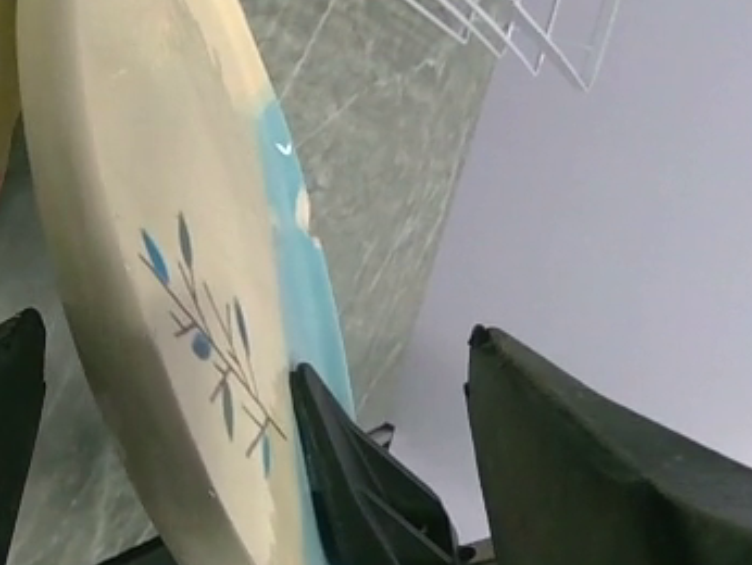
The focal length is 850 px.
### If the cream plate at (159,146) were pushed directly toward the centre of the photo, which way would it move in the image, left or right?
right

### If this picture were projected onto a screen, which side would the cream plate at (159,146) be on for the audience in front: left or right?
left

